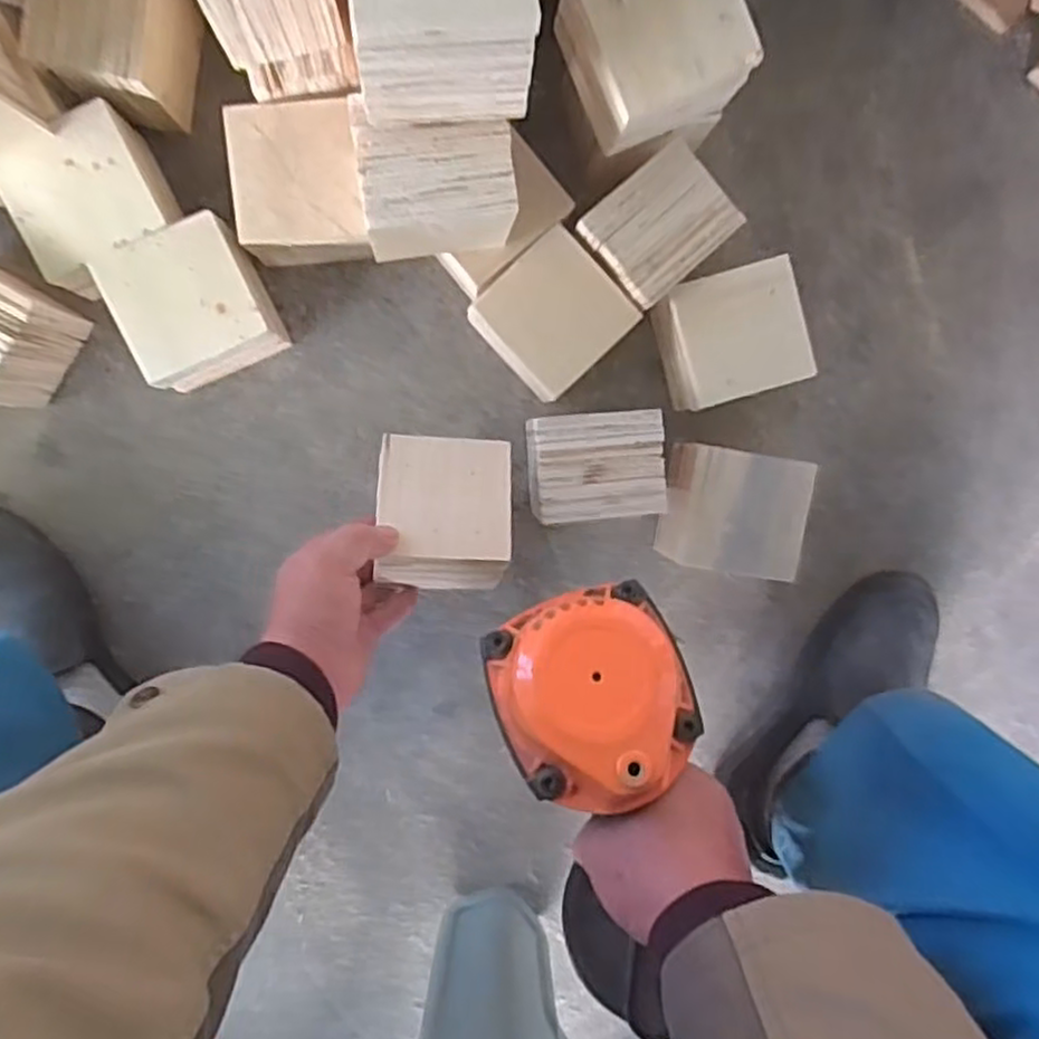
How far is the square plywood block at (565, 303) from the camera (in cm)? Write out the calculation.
Edges: (501, 360), (602, 267)
Physical size ≈ 10.5 cm
Apparent size = √((602 − 501)² + (360 − 267)²) = 137 px
Focal length ≈ 790 px
Distance from the camera = focal length × physical size / apparent size = 790 × 10.5 / 137 = 60.5 cm
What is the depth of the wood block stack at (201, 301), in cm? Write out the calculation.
Edges: (147, 232), (221, 378)
Physical size ≈ 12.3 cm
Apparent size = √((221 − 147)² + (378 − 232)²) = 164 px
Distance from the camera = focal length × physical size / apparent size = 790 × 12.3 / 164 = 59.2 cm
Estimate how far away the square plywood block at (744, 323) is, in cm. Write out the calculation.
Edges: (660, 358), (804, 316)
Physical size ≈ 11.8 cm
Apparent size = √((804 − 660)² + (358 − 316)²) = 150 px
Distance from the camera = focal length × physical size / apparent size = 790 × 11.8 / 150 = 62.1 cm
